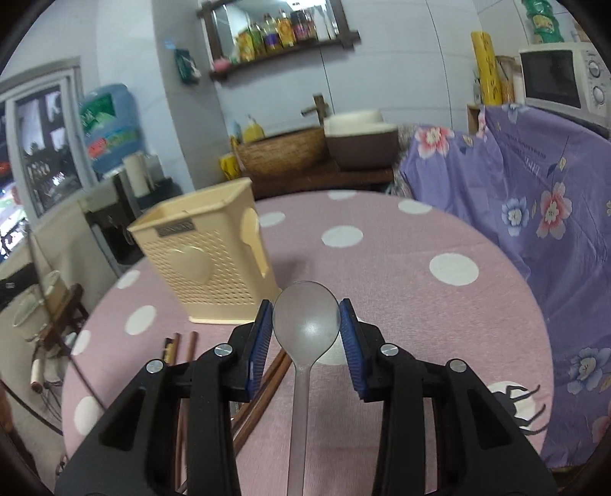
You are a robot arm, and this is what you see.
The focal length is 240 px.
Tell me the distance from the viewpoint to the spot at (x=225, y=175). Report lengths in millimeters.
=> 1124 mm
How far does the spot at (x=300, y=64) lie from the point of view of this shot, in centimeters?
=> 88.2 cm
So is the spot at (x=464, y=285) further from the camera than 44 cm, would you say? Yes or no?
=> no
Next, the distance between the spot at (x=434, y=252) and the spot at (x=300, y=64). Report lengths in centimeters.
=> 107.9 cm
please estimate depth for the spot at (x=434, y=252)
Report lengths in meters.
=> 0.306 m
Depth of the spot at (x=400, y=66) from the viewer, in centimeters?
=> 79.3 cm
